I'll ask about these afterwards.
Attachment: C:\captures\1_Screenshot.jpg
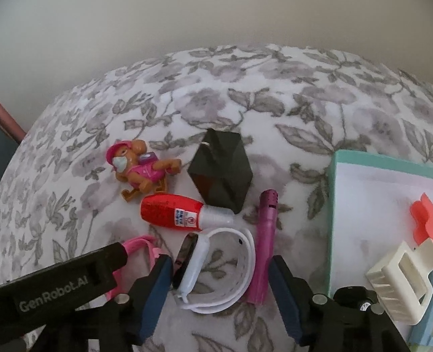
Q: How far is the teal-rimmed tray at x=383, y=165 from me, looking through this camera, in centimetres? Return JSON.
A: {"result_cm": 12.5}
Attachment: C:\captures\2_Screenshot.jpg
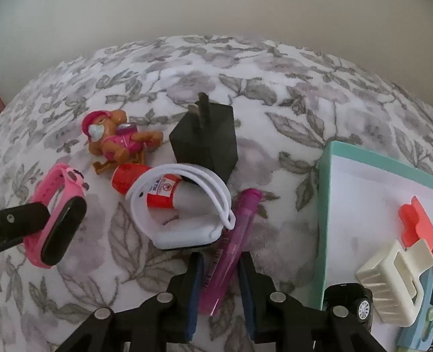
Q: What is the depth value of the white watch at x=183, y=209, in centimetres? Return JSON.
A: {"result_cm": 12.9}
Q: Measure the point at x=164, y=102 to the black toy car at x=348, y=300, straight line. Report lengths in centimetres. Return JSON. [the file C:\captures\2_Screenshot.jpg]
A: {"result_cm": 22.9}
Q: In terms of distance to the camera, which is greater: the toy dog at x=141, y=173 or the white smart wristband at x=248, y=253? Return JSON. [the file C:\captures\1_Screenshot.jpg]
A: {"result": "toy dog"}
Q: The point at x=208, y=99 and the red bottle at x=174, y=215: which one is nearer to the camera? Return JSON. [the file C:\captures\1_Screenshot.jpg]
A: {"result": "red bottle at x=174, y=215"}
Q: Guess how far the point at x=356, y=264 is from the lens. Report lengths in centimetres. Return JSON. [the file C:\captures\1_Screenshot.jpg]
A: {"result_cm": 11.3}
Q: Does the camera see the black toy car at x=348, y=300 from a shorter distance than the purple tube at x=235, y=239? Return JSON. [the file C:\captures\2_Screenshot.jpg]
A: {"result": true}
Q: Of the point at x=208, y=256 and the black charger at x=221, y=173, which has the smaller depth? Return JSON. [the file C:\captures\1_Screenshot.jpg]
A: {"result": "black charger at x=221, y=173"}
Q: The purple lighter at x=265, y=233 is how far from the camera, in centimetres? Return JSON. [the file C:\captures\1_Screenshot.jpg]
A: {"result_cm": 13.6}
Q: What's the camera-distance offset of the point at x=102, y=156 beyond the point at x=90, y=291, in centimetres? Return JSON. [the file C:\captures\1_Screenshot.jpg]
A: {"result_cm": 16.7}
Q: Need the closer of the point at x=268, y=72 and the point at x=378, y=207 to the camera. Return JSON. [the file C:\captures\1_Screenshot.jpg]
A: {"result": "point at x=378, y=207"}
